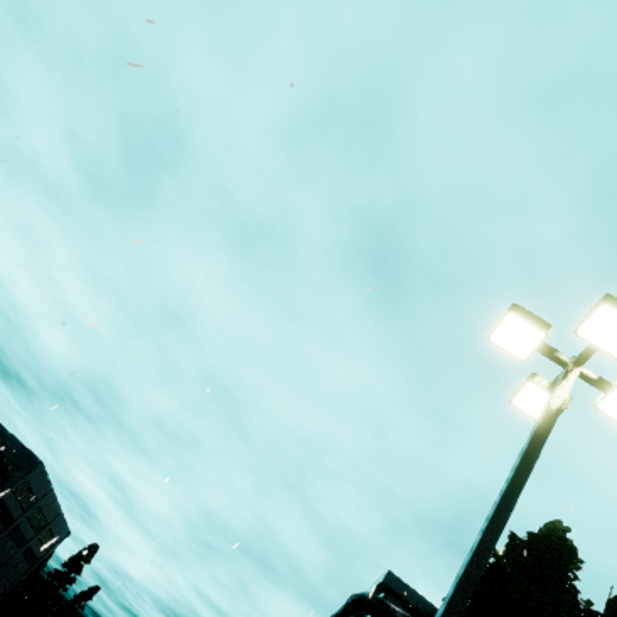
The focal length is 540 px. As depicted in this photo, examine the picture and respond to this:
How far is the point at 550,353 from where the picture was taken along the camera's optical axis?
7988mm

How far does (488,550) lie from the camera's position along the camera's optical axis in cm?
564

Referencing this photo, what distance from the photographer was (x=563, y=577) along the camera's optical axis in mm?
16139

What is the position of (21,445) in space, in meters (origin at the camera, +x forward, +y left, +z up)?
(61.55, 34.07, -16.74)

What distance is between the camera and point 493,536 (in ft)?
18.9

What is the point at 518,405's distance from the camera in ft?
28.8

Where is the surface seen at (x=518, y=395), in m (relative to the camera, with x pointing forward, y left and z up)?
(8.67, -3.38, -1.46)

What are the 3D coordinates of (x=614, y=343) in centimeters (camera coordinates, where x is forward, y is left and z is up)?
(732, -408, -53)

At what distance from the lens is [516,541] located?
17.1 m

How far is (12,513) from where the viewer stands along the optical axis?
61534mm

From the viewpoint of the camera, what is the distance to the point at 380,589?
2718 centimetres

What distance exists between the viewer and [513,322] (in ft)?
26.4
